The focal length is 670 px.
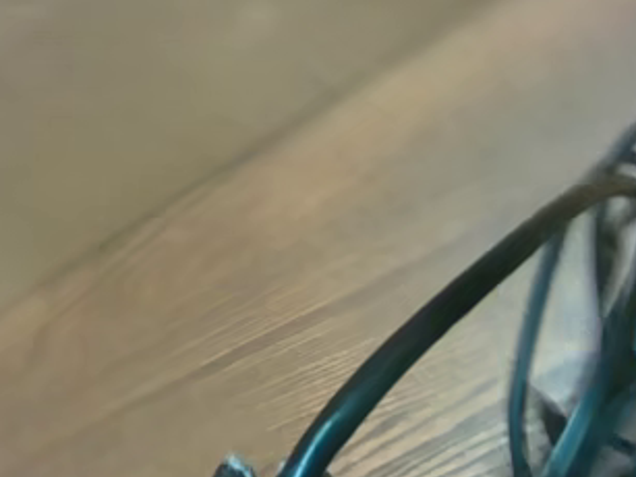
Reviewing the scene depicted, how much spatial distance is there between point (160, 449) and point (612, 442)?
1.130 ft

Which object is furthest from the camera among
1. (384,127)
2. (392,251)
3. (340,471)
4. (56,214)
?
(56,214)

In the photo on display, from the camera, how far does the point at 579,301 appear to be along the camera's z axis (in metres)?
0.410

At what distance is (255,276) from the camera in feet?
1.800

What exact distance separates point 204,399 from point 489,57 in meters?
0.342

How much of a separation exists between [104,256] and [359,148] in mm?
288

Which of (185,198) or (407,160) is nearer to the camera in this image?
(407,160)

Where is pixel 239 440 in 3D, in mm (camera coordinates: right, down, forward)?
(-60, 154, 507)

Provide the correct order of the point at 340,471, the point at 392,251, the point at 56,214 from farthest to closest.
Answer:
the point at 56,214 → the point at 392,251 → the point at 340,471

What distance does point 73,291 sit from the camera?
668 mm

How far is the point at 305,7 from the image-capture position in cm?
47.2

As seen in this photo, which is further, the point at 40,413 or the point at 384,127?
the point at 40,413

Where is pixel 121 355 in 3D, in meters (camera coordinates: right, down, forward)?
(-0.180, 0.107, 0.603)

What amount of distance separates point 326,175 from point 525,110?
0.521 ft

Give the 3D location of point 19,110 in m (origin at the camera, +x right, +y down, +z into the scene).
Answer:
(-0.220, -0.094, 0.488)

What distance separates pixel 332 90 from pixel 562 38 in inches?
6.93

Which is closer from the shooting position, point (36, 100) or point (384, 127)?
point (36, 100)

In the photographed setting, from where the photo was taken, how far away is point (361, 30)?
503mm

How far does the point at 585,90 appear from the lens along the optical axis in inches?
17.73

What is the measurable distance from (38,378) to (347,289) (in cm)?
35.3

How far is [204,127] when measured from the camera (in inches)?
21.67

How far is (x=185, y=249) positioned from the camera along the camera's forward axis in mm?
603

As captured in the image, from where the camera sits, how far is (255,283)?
0.546 meters
